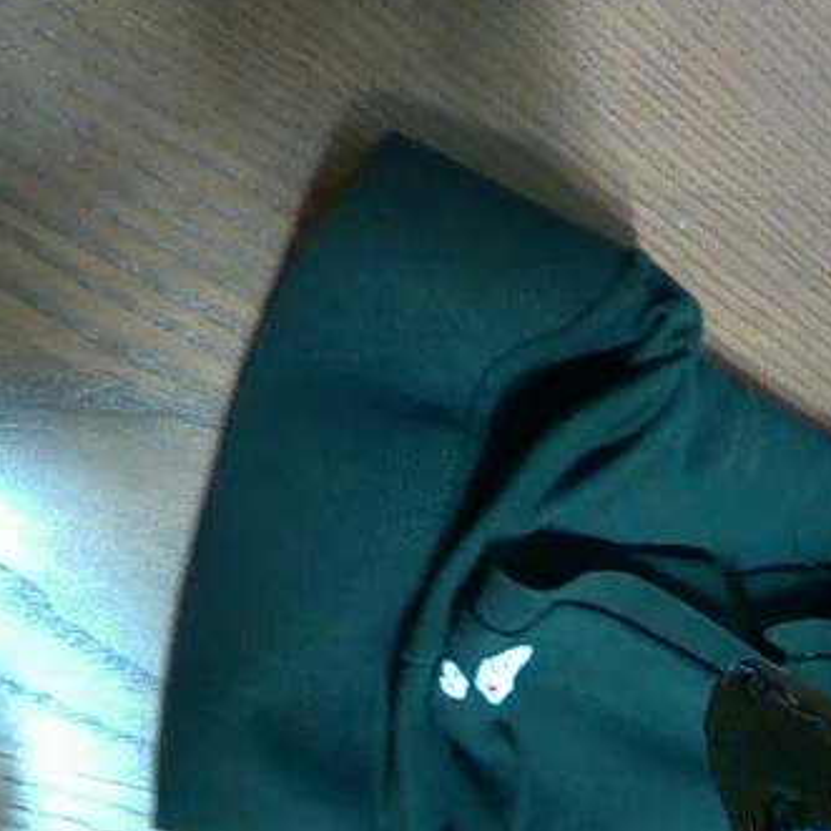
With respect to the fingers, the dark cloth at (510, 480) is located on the right.
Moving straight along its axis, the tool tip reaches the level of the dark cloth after 0.112 m.
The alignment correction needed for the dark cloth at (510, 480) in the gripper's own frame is 0.048 m right and 0.034 m down.
